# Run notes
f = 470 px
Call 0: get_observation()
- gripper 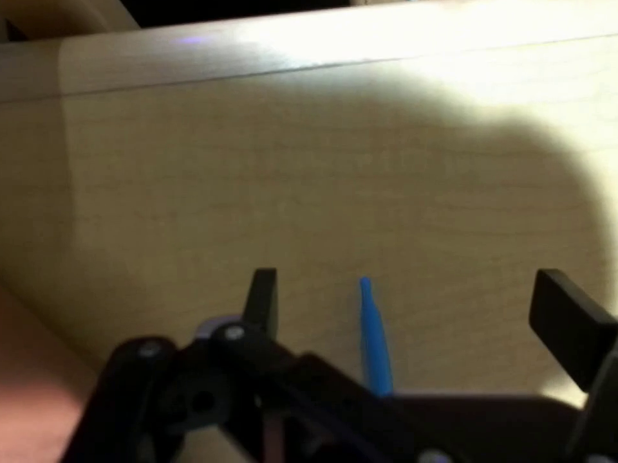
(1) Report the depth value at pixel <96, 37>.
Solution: About 18.6 centimetres
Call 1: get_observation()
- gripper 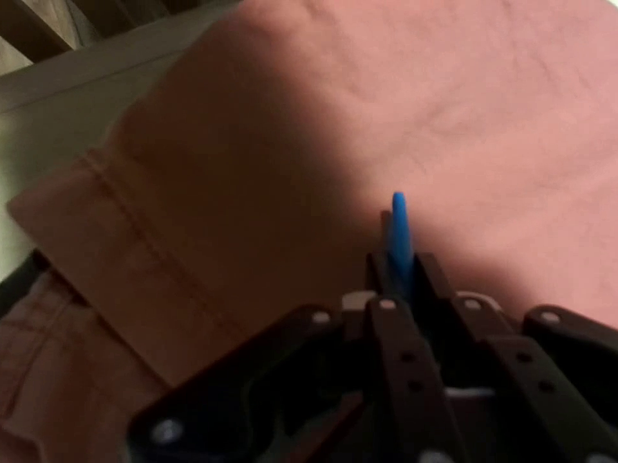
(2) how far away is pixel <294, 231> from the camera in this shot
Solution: About 18.4 centimetres
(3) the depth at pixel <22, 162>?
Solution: About 23.5 centimetres
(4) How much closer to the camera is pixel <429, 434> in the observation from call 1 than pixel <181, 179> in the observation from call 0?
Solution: 11.8 centimetres
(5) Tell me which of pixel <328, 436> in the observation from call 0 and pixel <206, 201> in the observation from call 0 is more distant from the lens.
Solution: Pixel <206, 201> in the observation from call 0
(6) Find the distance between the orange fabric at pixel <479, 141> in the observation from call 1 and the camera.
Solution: About 18.7 centimetres
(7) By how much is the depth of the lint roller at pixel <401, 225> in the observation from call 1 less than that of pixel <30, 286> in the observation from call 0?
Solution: 3.3 centimetres
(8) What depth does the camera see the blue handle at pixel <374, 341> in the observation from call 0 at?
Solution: About 20.2 centimetres
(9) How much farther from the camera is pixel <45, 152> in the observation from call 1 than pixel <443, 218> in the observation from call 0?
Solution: 3.4 centimetres
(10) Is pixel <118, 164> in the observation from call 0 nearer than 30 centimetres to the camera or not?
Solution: Yes
